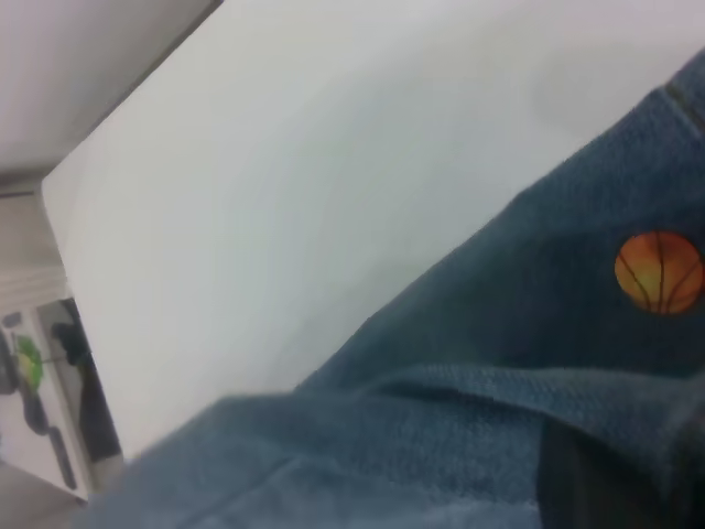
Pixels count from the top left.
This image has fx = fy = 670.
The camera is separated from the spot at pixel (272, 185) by 15.4 inches.
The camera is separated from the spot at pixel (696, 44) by 7.8 inches.
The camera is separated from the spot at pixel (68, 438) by 60.8 inches.
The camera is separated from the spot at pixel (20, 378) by 67.3 inches.
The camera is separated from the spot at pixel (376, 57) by 11.8 inches.
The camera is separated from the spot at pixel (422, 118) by 11.4 inches.
